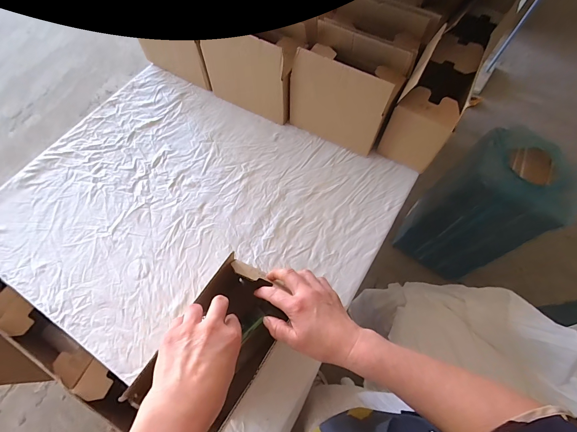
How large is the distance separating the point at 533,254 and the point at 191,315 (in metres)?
1.494

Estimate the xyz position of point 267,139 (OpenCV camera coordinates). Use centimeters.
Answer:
(-5.6, -20.6, 81.7)

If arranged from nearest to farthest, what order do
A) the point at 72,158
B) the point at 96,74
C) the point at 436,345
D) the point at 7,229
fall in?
the point at 7,229, the point at 72,158, the point at 436,345, the point at 96,74

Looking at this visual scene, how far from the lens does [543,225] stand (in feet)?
3.218

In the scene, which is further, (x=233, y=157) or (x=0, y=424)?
(x=0, y=424)

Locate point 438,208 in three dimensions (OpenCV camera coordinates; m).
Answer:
(0.563, -0.030, 1.143)

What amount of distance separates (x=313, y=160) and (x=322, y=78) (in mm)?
202

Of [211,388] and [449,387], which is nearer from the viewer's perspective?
[211,388]

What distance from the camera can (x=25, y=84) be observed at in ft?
5.829

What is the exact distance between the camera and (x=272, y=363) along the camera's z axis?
568 mm

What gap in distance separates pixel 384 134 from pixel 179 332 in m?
0.653

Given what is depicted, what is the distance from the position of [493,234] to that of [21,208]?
1.394 m

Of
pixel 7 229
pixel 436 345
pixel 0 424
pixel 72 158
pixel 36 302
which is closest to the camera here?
pixel 36 302

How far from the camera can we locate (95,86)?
5.927 feet

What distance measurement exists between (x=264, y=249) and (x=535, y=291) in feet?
4.375

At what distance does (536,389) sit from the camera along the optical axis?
2.368 feet

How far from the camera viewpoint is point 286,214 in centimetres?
71.9

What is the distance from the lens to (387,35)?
0.770 meters

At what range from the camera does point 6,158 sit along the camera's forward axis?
1.571m

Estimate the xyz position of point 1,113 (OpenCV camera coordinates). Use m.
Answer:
(-1.595, -0.570, 1.689)

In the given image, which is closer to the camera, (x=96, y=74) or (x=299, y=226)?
(x=299, y=226)

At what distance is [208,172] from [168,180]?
97 mm

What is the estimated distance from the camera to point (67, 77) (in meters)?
1.811
